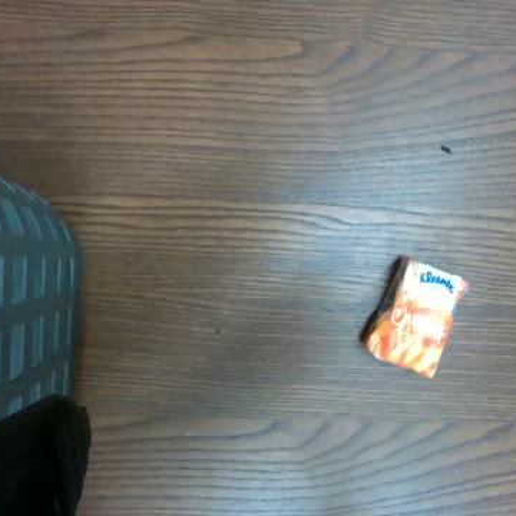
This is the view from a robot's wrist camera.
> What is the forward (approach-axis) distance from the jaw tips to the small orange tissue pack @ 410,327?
~200 mm
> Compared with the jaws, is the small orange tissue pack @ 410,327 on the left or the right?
right
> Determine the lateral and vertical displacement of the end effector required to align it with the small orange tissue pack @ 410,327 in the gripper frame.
right: 73 mm / down: 113 mm
